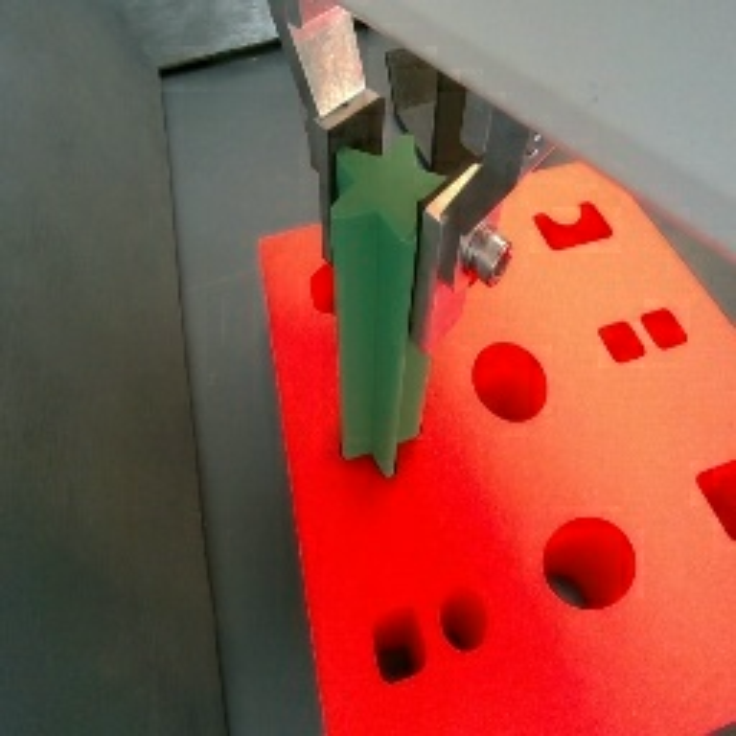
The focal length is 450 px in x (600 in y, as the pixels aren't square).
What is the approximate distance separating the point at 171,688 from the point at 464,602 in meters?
0.12

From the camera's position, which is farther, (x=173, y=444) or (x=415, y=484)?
(x=173, y=444)

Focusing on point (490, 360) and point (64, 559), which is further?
point (490, 360)

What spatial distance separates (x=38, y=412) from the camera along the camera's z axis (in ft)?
0.64

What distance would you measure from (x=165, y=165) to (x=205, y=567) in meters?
0.27

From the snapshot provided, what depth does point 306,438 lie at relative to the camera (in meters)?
0.20

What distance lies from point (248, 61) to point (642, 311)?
1.396ft

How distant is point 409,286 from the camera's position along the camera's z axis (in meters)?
0.12

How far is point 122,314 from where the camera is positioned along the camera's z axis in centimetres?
26.0

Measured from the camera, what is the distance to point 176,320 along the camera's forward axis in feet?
0.96

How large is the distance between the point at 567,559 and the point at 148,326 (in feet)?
0.81

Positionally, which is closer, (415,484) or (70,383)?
(415,484)

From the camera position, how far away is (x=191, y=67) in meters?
0.47

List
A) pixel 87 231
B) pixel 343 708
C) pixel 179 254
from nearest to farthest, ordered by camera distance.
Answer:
pixel 343 708 → pixel 87 231 → pixel 179 254

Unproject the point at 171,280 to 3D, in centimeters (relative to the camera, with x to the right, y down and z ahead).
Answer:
(-13.0, -4.7, 31.0)

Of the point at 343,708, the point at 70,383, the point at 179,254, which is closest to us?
the point at 343,708

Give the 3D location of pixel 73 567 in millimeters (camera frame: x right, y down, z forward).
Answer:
(-113, 58, 175)

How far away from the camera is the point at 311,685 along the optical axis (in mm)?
202

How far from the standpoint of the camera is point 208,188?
1.234 ft

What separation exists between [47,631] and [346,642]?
0.351 feet

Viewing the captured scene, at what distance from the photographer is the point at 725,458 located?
0.19 m

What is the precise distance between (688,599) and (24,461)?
262 millimetres

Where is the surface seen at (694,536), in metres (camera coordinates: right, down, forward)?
(0.134, 0.050, 0.178)
